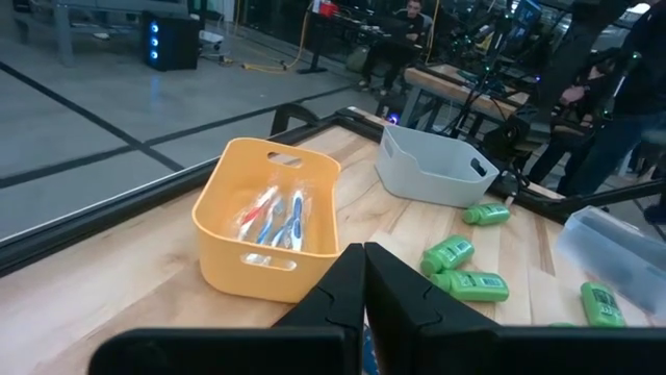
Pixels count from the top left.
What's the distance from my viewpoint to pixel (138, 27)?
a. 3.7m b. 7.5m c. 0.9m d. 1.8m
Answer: a.
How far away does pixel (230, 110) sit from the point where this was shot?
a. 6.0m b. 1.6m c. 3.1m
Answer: c.
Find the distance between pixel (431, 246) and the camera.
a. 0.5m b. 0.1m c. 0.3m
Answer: a.
